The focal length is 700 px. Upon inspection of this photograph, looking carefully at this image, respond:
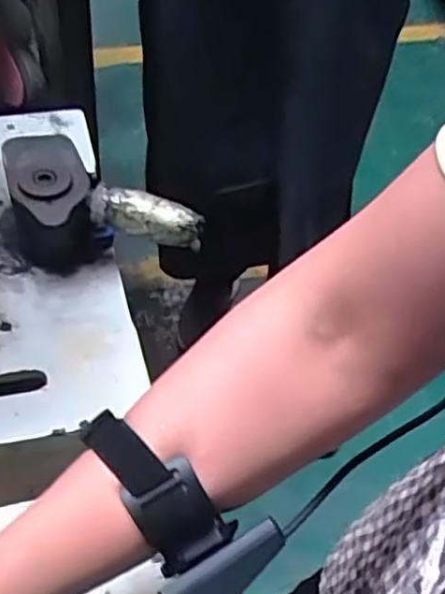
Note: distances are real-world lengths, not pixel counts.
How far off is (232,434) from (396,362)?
0.270ft

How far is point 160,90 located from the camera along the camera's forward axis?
1.166 m

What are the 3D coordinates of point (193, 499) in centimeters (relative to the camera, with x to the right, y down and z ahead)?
(-1.3, 9.4, 31.8)

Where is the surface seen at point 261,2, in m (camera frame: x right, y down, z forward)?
(0.047, -0.360, 0.938)

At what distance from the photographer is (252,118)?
109.7 centimetres

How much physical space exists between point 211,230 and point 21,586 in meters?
0.955

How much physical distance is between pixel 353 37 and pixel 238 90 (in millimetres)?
199

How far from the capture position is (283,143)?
1158 millimetres

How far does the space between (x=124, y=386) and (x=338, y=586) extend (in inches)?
10.40

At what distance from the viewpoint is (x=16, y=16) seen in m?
1.026

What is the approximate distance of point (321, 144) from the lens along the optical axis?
1222mm

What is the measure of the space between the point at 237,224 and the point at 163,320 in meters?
0.557

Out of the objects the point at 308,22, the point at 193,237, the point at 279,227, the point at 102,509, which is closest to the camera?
the point at 102,509

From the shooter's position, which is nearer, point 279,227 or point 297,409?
point 297,409

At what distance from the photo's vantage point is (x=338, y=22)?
1065 mm

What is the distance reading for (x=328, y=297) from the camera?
0.327 metres

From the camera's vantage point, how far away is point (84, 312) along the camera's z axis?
1.932 ft

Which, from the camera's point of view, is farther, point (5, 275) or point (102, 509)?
point (5, 275)

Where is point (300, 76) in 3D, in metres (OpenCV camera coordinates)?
(0.112, -0.314, 1.081)

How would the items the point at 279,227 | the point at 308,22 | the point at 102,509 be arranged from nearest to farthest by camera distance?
the point at 102,509, the point at 308,22, the point at 279,227

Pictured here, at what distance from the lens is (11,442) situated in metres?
0.507

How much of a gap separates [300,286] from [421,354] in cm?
6.4
